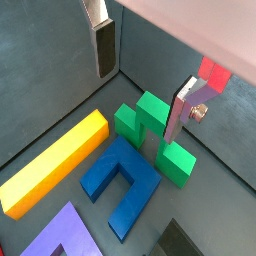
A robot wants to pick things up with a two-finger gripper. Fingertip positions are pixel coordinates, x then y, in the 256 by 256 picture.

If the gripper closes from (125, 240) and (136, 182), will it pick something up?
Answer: No

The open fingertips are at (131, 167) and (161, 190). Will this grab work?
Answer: No

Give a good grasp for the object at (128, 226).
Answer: [[124, 189], [147, 218]]

